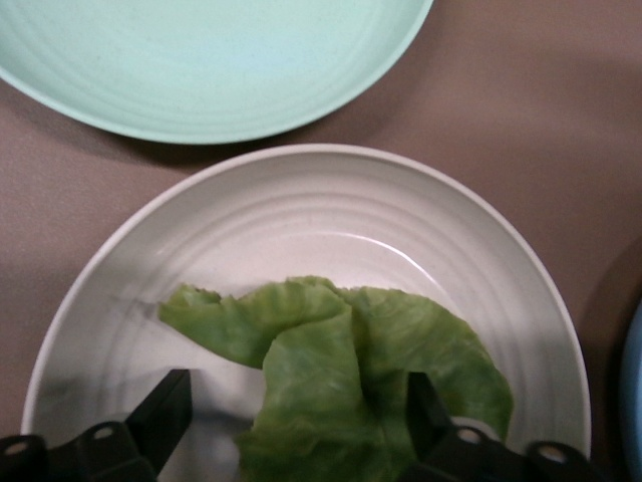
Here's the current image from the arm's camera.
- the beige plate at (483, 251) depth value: 15.6 cm
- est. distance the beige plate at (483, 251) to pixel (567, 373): 5.5 cm
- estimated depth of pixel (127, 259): 13.3 cm
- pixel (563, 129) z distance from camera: 18.3 cm
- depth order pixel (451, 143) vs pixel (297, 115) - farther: pixel (451, 143)
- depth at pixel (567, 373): 14.7 cm
